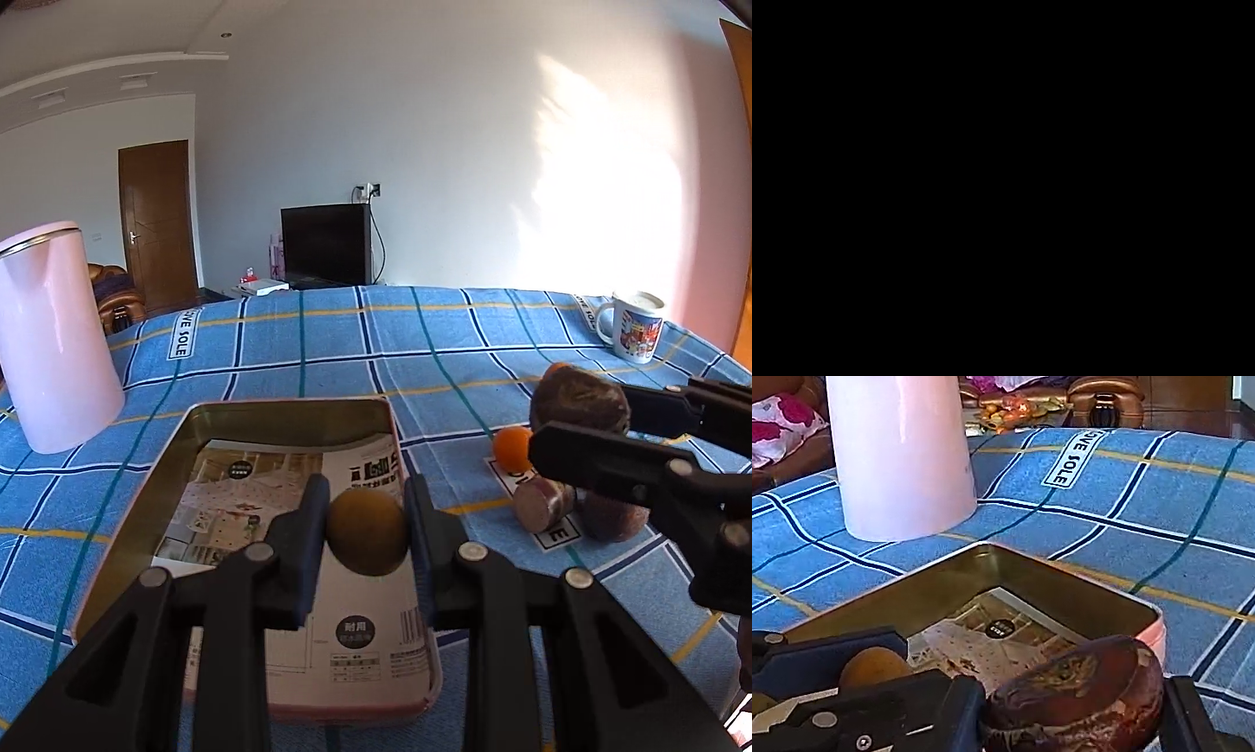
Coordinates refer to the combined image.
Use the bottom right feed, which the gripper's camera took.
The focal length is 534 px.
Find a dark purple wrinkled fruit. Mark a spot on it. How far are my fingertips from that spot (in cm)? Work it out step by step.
Where the fingertips would meet: at (1073, 699), depth ≈ 12.9 cm
Dark purple wrinkled fruit: at (1076, 719), depth ≈ 9.8 cm
Forward = object depth − fingertip depth = 9.8 − 12.9 = -3.1 cm
Right of the fingertips ≈ 0.0 cm
Down from the fingertips ≈ -0.5 cm
Distance = √(forward² + right² + down²) = √((-3.1)² + 0.0² + (-0.5)²) = 3.1 cm
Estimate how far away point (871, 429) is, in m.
0.441
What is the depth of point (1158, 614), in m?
0.262
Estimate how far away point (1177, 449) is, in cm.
49.5
